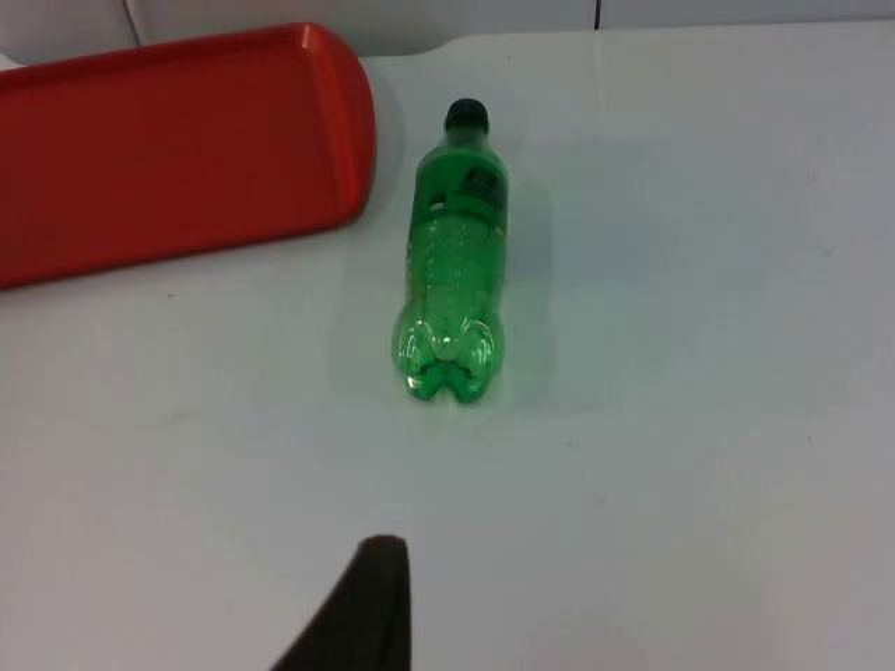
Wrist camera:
| required jaw opening for the bottle | 2.3 inches |
| dist the bottle seen at <449, 332> to the black cap seen at <467, 112> | 8.3 inches |
| the bottle camera distance | 17.9 inches |
